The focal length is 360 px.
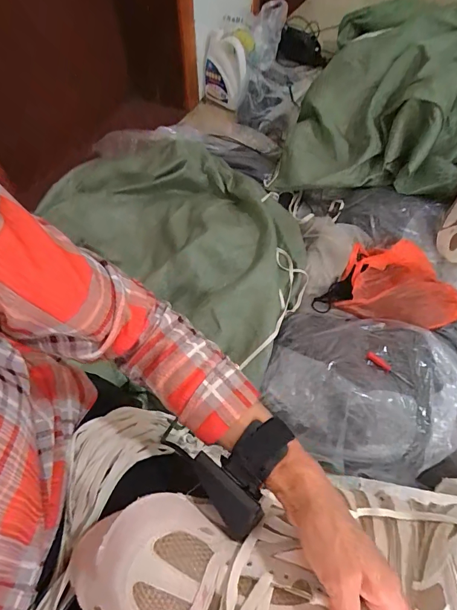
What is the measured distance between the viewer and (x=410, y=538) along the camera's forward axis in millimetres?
438

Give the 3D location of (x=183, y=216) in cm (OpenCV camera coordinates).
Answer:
(-11.1, -21.7, 89.0)

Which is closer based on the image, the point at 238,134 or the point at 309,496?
the point at 309,496

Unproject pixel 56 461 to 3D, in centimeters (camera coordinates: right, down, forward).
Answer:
(-16.0, 14.5, 34.2)

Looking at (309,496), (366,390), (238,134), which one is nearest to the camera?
(309,496)

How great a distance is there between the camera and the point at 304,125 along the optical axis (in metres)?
1.039

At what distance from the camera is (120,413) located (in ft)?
1.389

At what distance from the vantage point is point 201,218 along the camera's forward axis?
0.875 m

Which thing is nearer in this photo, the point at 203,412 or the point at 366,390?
the point at 203,412

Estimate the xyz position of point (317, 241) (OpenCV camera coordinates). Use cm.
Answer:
(21.2, -15.1, 86.1)

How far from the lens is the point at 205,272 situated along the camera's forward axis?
78.3cm

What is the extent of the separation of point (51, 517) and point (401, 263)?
2.664 feet

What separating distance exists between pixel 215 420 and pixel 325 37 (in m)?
1.903

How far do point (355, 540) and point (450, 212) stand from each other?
0.808 m

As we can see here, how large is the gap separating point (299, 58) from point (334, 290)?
121.6 cm

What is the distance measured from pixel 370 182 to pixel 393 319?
0.405 m

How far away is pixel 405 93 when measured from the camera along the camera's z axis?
0.945m

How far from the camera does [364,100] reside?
1.316m

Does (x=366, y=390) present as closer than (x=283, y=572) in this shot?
No

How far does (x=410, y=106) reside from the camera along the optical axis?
0.943 m

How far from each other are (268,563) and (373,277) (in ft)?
2.269

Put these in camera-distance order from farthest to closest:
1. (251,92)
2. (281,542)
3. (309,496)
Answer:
(251,92) → (281,542) → (309,496)

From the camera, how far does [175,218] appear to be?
2.948ft
